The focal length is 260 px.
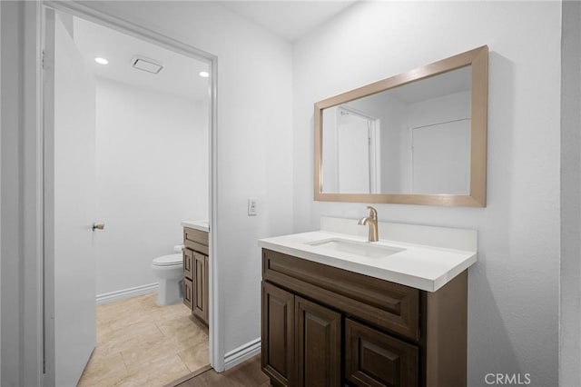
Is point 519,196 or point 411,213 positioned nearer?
point 519,196

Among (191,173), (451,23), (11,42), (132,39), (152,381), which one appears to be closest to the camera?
(11,42)

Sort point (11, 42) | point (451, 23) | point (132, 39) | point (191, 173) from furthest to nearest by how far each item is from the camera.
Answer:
point (191, 173), point (132, 39), point (451, 23), point (11, 42)

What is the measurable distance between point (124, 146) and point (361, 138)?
2.62 metres

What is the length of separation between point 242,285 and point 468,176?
1.50 metres

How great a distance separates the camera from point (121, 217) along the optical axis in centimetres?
285

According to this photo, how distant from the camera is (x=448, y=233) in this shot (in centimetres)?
127

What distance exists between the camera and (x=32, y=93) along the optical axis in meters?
1.08

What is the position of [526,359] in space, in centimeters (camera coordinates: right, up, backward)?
(97, -68, -106)

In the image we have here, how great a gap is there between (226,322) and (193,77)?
2.41 m

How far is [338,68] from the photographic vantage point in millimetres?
1788

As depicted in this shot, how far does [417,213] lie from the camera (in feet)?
4.63

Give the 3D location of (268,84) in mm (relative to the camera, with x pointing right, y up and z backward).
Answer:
(-169, 831, -1959)

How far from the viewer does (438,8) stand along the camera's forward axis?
4.33 feet

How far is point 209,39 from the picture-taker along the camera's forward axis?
1.63 meters

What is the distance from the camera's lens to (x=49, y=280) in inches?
46.7

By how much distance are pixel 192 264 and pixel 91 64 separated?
6.89 ft

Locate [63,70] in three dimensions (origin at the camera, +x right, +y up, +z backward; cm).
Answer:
(-115, 62, -130)

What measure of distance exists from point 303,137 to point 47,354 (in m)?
1.90

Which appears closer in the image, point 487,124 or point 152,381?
point 487,124

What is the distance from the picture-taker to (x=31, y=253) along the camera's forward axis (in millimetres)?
1086

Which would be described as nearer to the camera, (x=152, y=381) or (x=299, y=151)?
(x=152, y=381)

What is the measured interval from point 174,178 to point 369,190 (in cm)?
255
